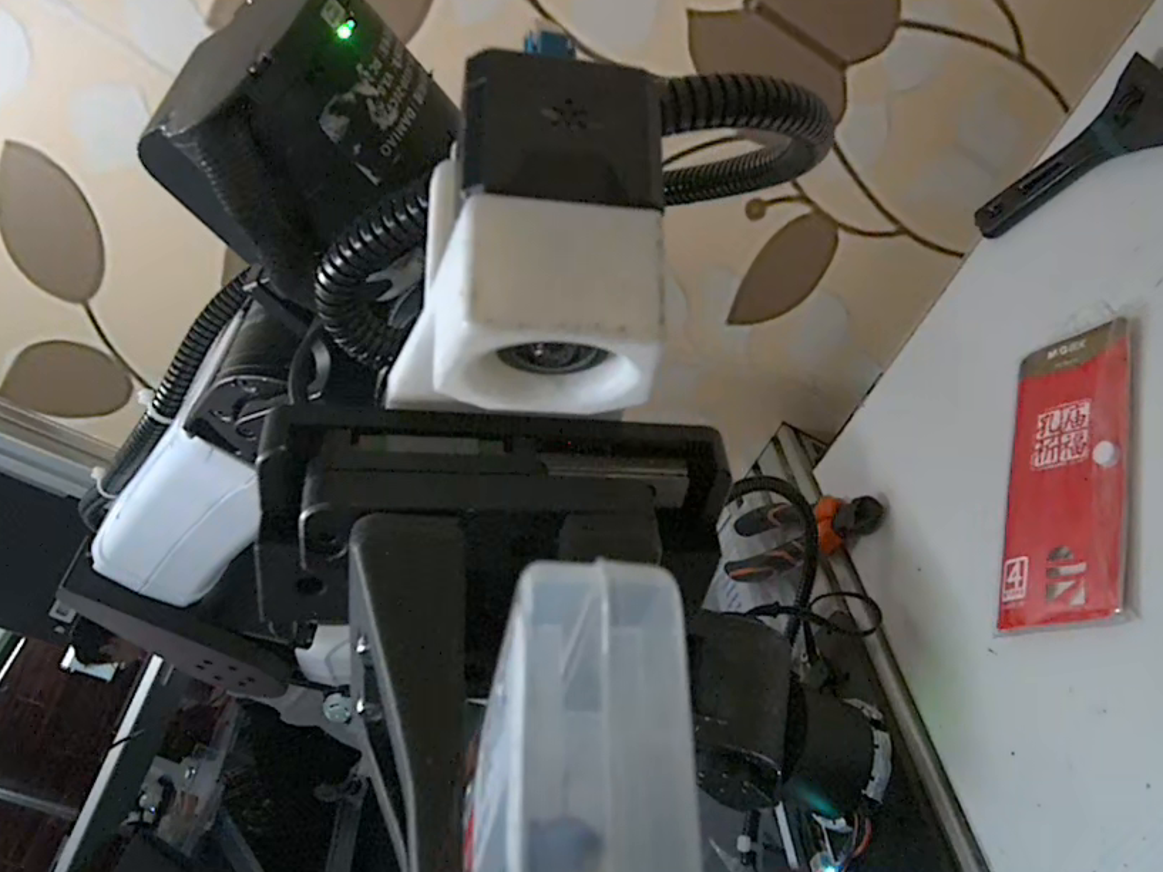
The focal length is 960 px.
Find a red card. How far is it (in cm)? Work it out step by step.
Pixel: (1072, 426)
Edges: (1060, 623), (1071, 337)
Apparent size = sqrt((1071 - 1060)^2 + (623 - 337)^2) = 286 px
Actual size: about 15.9 cm
Depth = focal length * actual size / apparent size = 960 * 15.9 / 286 = 53.4 cm
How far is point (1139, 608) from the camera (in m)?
0.455
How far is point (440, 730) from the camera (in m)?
0.176
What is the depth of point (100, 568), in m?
0.395
